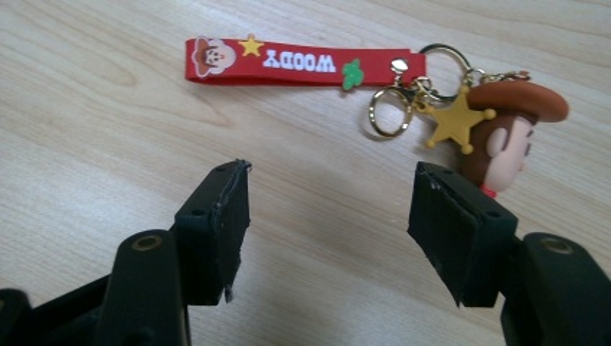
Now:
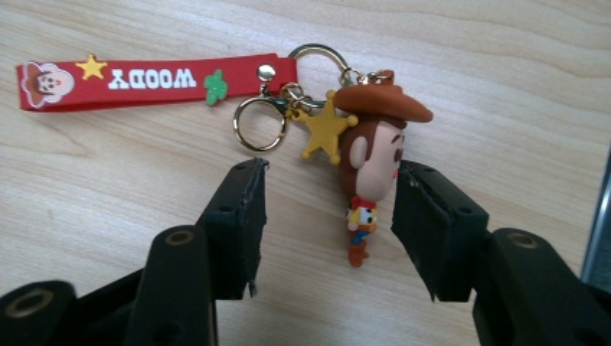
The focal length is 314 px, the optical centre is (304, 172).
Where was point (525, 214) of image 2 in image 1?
out of view
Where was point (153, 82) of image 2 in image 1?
[299, 65]
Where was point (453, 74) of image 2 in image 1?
[566, 82]
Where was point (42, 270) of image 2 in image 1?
hidden
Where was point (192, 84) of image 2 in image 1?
[332, 69]
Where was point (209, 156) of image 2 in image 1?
[337, 137]
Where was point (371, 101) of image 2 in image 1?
[517, 96]
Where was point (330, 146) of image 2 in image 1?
[462, 136]
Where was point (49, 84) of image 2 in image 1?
[215, 57]
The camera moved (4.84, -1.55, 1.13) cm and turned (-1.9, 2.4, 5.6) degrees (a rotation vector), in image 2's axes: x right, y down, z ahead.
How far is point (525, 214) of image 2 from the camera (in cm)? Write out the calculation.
Match in image 1: out of view, so can't triangulate
Estimated depth ≈ 14.6 cm
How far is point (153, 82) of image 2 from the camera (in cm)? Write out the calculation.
Match in image 1: (299, 65)
Lens distortion: small
With the camera's turn undone = (299, 65) rotated by (1.9, -2.4, -5.6) degrees = (275, 55)
Shift in x = 275 - 153 = 122 px
Pixels from centre = 275 - 304 = -29 px
Depth = (focal length · move right - pixels from centre · move ahead) / shift = (314 · 4.84 - (-29) · 1.13) / 122 = (1519.76 - (-32.77)) / 122 = 1552.53 / 122 = 12.7 cm
